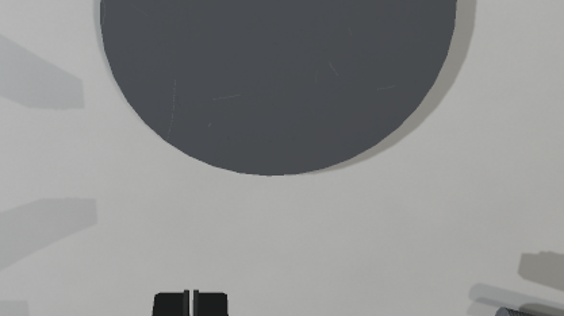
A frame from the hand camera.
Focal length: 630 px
Input: How far ahead along the tool axis is the coaster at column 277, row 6 from the TCP?
Output: 5.7 centimeters
Input: side-to-side offset of the coaster from fingertips
Output: 2.2 centimeters to the right
Input: Gripper aimed at the spot at column 118, row 199, within 1 centimeter? Write 1 for yes and 0 for no.
Output: 0
Input: What's the approach-axis offset to the spot at column 118, row 199 from the fingertips?
Output: 6.3 centimeters
Input: side-to-side offset of the spot at column 238, row 223 from fingertips
Output: 1.3 centimeters to the right
Input: Where's the spot at column 472, row 215 relative to the claw, left or right?
Output: right
